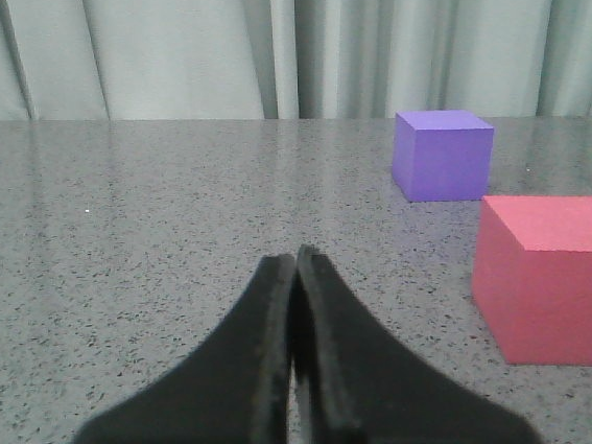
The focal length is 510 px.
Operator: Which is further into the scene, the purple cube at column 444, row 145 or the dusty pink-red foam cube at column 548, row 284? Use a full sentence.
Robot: Between the purple cube at column 444, row 145 and the dusty pink-red foam cube at column 548, row 284, the one lying at greater depth is the purple cube.
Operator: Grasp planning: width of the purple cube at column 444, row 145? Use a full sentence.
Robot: The estimated width of the purple cube at column 444, row 145 is 0.079 m.
